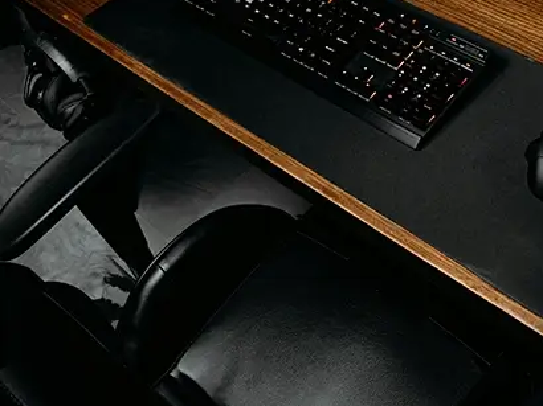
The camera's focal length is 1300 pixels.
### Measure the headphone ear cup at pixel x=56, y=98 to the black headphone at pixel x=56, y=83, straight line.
2 cm.

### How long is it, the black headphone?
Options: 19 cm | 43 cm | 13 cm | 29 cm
19 cm

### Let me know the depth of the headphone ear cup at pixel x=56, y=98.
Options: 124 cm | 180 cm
180 cm

